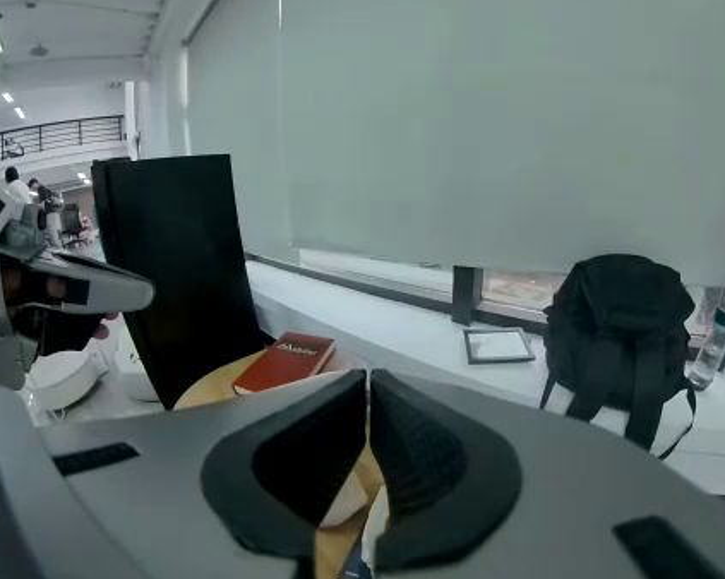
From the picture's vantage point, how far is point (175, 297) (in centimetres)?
66.9

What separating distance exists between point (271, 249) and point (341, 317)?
2.394ft

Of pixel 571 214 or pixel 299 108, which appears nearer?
pixel 571 214

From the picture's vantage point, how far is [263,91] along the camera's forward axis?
3.627 ft

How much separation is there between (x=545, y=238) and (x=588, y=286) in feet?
0.589

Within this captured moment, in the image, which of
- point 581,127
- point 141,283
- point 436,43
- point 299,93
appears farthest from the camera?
point 299,93

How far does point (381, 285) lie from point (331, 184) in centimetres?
50.2

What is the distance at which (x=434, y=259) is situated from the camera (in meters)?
0.853

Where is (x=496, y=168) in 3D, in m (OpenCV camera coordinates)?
(0.379, -0.331, 0.628)

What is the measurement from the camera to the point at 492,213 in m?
0.685

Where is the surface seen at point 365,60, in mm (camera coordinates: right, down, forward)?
(8, -798, 703)

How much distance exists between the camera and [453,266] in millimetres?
836

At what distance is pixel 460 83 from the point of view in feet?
1.890

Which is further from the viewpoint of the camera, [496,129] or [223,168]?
[223,168]

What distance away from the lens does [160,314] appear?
0.646m

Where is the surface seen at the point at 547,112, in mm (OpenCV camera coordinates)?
(483, -442, 485)

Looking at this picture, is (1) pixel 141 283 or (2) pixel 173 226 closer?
(1) pixel 141 283

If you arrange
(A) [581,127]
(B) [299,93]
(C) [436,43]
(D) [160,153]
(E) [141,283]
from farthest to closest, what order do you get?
(D) [160,153], (B) [299,93], (C) [436,43], (A) [581,127], (E) [141,283]

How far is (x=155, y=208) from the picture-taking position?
56.8 cm

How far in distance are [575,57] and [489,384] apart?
891 mm

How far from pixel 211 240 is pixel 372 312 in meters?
0.658

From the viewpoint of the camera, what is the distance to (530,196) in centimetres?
60.4

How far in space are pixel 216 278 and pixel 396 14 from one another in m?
1.052
